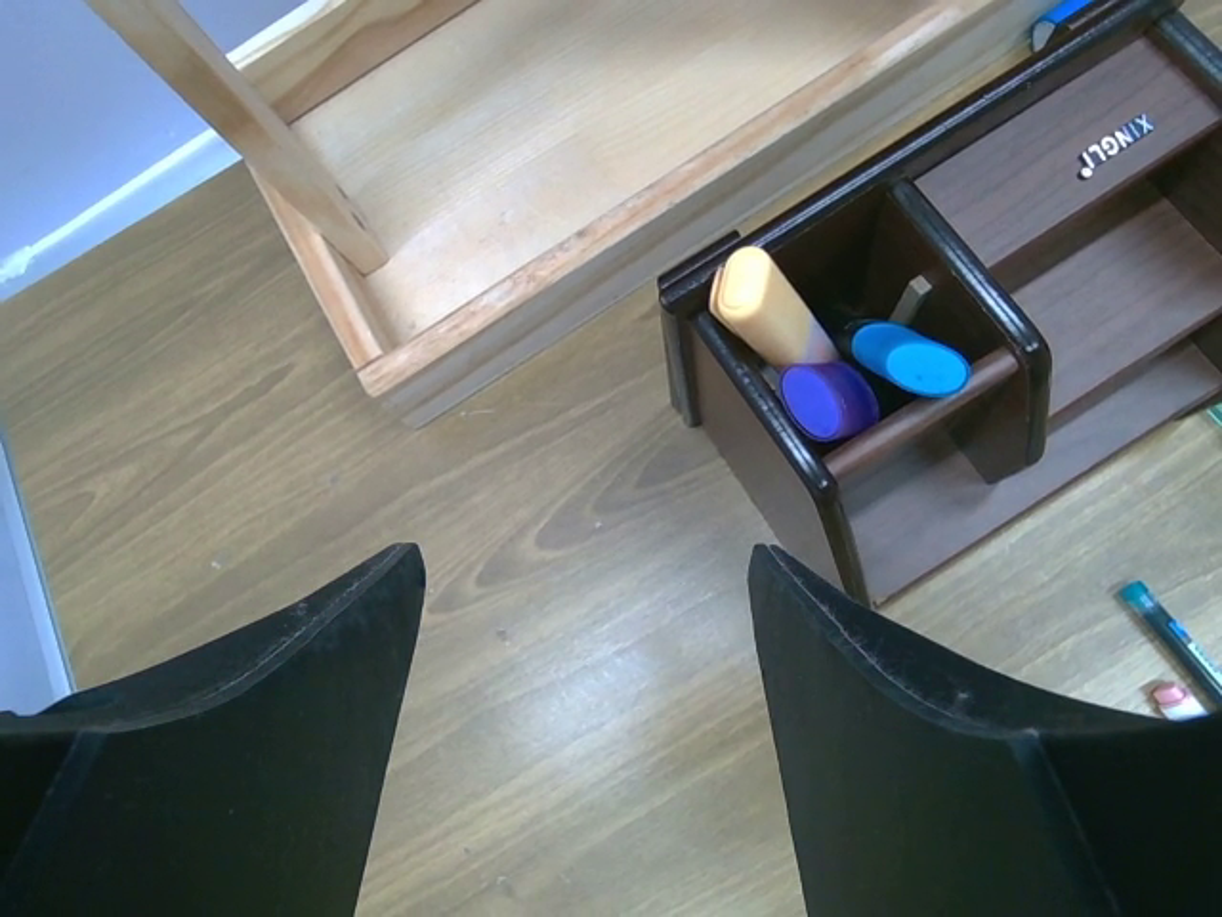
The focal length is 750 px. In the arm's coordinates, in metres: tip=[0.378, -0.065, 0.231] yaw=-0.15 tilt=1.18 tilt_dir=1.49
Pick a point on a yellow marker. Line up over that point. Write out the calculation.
Yellow marker: pixel (757, 304)
Where the gripper would land: (680, 640)
Error right in the picture ~ 0.039 m
Error up in the picture ~ 0.081 m
Picture right, in the arm's axes = (cos(yaw), sin(yaw)) = (cos(-0.15), sin(-0.15)) = (0.989, -0.149)
Picture up, in the arm's axes = (-sin(yaw), cos(yaw)) = (0.149, 0.989)
Move = error right * picture right + error up * picture up = 0.039 * (0.989, -0.149) + 0.081 * (0.149, 0.989) = (0.051, 0.074) m
Target = tip + move = (0.378, -0.065) + (0.051, 0.074) = (0.429, 0.009) m
Distance to move = sqrt(0.051**2 + 0.074**2) = 0.090 m
Lined up already (within 0.02 m)? 0.090 >= 0.02, so no
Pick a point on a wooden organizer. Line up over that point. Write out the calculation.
Wooden organizer: pixel (1075, 285)
Where the gripper would land: (680, 640)
Error right in the picture ~ 0.156 m
Error up in the picture ~ 0.116 m
Picture right, in the arm's axes = (cos(yaw), sin(yaw)) = (cos(-0.15), sin(-0.15)) = (0.989, -0.149)
Picture up, in the arm's axes = (-sin(yaw), cos(yaw)) = (0.149, 0.989)
Move = error right * picture right + error up * picture up = 0.156 * (0.989, -0.149) + 0.116 * (0.149, 0.989) = (0.172, 0.091) m
Target = tip + move = (0.378, -0.065) + (0.172, 0.091) = (0.550, 0.026) m
Distance to move = sqrt(0.172**2 + 0.091**2) = 0.195 m
Lined up already (within 0.02 m)? 0.195 >= 0.02, so no
